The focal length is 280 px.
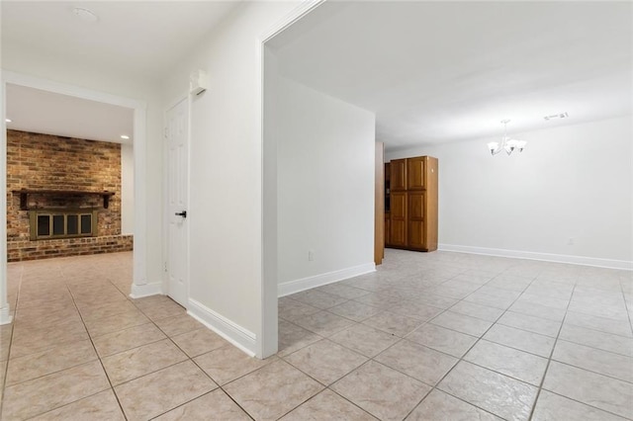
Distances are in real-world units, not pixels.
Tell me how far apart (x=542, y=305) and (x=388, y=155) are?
5545 millimetres

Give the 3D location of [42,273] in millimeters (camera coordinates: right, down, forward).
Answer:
(-4173, 955, 4301)

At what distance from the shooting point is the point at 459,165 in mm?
6707

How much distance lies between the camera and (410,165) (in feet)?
21.9

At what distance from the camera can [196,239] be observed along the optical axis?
8.73 feet

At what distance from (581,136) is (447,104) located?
3.01 metres

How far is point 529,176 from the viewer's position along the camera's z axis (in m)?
5.72

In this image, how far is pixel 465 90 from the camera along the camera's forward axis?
12.2 ft

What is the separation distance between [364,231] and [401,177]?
2967 mm

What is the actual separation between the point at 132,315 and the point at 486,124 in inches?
240

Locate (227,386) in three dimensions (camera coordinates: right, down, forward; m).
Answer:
(-0.50, 1.00, 1.60)

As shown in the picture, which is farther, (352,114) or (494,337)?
(352,114)

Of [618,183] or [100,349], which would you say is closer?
[100,349]

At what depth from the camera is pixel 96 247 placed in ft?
19.7

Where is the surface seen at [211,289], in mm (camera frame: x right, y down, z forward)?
(-913, 681, 2451)

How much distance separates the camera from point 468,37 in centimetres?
251

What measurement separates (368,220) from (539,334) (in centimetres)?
255

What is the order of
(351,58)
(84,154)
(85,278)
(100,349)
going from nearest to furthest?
(100,349) < (351,58) < (85,278) < (84,154)

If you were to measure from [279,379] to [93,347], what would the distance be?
144 centimetres

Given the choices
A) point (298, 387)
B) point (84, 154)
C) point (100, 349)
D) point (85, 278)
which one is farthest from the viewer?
point (84, 154)

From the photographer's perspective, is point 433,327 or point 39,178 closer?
point 433,327

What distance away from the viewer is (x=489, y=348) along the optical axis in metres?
2.09

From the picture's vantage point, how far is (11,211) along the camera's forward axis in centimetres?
536
